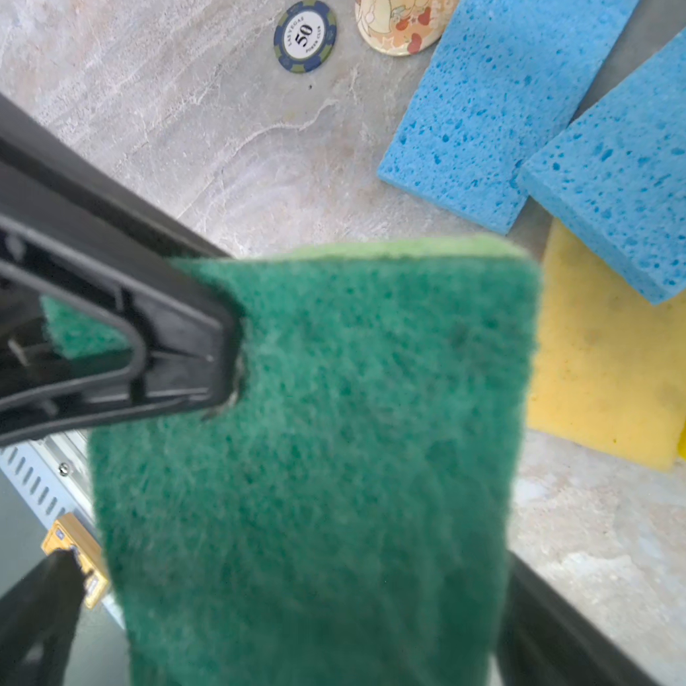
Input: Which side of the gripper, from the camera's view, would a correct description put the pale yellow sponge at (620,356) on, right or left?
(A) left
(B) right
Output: (B)
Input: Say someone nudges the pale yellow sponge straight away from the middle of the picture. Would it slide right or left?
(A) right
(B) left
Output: (A)
